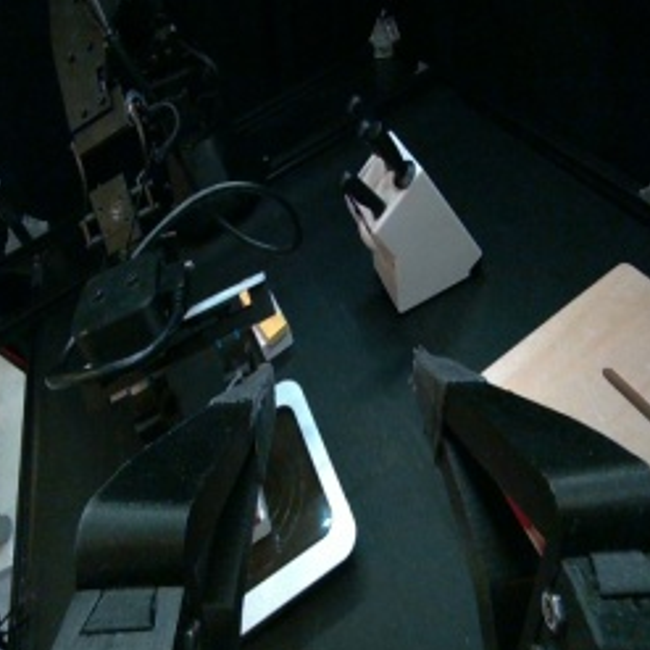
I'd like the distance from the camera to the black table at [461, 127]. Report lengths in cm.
Approximately 62.8cm.

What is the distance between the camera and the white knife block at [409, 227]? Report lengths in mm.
Approximately 407mm.

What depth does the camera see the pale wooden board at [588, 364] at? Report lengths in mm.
349mm, roughly.

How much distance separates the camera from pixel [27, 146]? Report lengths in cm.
Approximately 71.5cm.

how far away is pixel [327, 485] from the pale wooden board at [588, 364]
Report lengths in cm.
Somewhere around 23.5cm.

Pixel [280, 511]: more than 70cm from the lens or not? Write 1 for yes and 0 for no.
0

